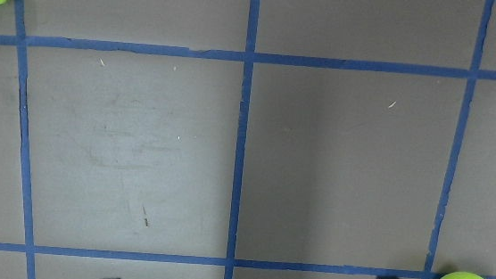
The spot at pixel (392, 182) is 0.0 cm above the work surface.
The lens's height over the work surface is 45.7 cm.
